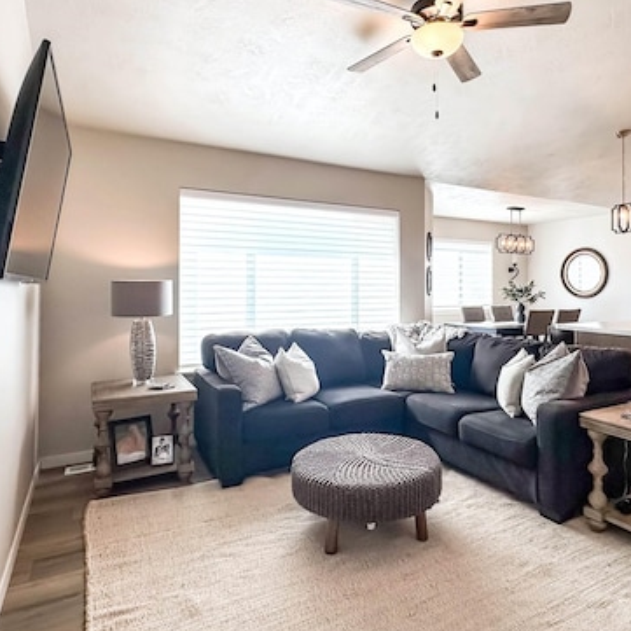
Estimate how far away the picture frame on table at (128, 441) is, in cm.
324.4
